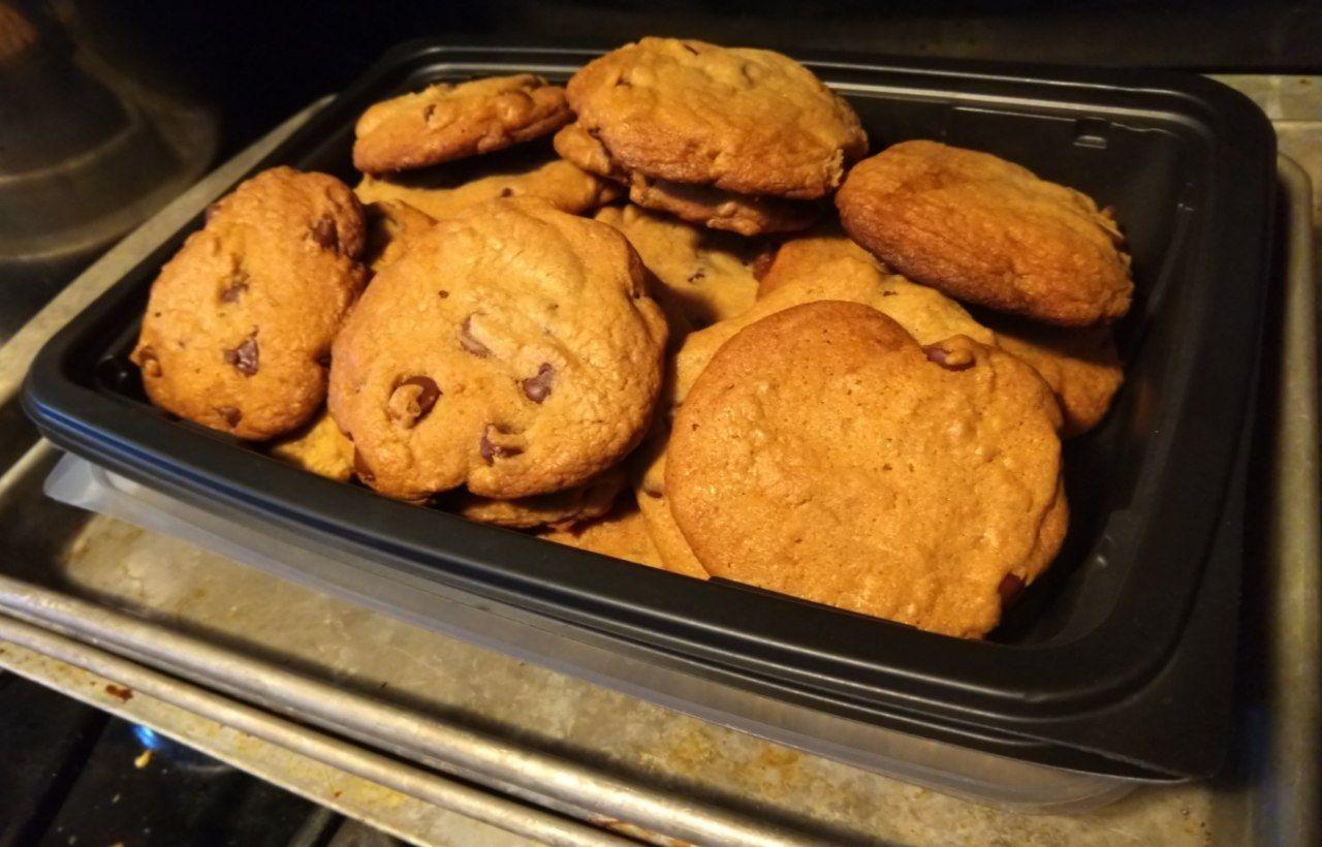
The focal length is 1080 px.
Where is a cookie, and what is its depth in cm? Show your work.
Position in the image: (869, 468)
Opposite edges: (679, 425), (1063, 511)
Apparent size = √((1063 − 679)² + (511 − 425)²) = 394 px
Physical size ≈ 8.3 cm
Distance from the camera = focal length × physical size / apparent size = 1080 × 8.3 / 394 = 22.8 cm
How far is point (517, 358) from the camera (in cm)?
24.1
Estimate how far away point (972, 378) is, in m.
0.229
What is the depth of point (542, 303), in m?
0.243
